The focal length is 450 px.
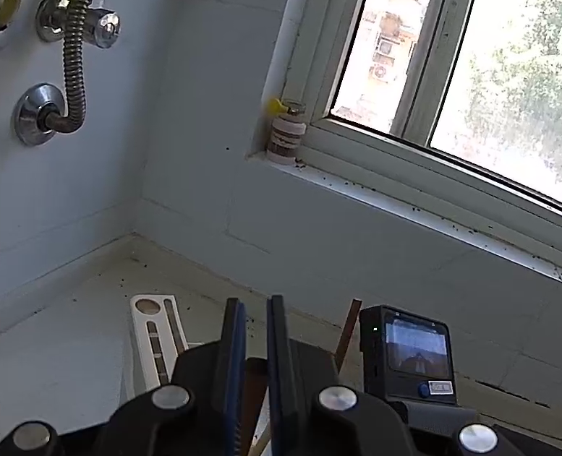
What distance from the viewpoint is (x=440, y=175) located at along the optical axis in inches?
22.30

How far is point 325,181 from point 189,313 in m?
0.26

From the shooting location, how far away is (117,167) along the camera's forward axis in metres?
0.56

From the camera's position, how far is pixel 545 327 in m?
0.50

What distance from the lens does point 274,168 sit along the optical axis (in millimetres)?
566

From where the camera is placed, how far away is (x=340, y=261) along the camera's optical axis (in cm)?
57.3

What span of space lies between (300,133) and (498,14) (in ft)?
1.11

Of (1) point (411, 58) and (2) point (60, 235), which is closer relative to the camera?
(2) point (60, 235)

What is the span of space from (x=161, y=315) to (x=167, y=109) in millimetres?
368

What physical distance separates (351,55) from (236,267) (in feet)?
1.12

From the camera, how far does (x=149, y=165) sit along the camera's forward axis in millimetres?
626

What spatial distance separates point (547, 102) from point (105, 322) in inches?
26.30

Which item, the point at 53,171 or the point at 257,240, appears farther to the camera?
the point at 257,240

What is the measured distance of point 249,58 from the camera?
530 millimetres

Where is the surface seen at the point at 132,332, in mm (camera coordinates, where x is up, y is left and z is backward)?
(-74, 103, -293)

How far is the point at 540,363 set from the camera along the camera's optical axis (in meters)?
0.52

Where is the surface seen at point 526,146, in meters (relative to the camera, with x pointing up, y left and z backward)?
(0.113, -0.354, -0.563)

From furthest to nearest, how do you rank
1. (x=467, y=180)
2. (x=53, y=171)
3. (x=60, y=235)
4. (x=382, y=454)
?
1. (x=467, y=180)
2. (x=60, y=235)
3. (x=53, y=171)
4. (x=382, y=454)

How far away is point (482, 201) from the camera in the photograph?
0.55 meters

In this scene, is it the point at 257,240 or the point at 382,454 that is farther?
the point at 257,240

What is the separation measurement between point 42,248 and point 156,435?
0.48 m

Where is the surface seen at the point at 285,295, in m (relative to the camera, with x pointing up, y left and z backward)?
(-0.094, -0.006, -0.613)

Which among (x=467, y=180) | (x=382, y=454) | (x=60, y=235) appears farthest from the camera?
(x=467, y=180)
